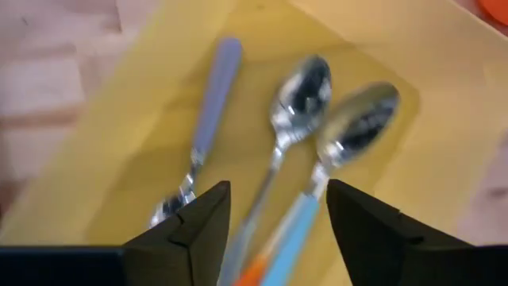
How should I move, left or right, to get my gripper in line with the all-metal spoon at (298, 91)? right
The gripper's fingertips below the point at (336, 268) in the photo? no
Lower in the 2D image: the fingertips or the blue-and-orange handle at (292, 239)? the blue-and-orange handle at (292, 239)
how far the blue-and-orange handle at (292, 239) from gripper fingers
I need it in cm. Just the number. 9.2
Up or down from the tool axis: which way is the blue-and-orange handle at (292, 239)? down
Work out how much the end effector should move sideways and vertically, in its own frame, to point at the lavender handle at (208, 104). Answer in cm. left by 4.3 / up by 2.1
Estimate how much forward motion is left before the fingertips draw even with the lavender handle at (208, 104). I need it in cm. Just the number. 8.0
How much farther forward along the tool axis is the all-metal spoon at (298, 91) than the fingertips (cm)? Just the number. 7.7
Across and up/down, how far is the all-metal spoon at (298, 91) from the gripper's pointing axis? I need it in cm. right by 1.8 / up by 3.1
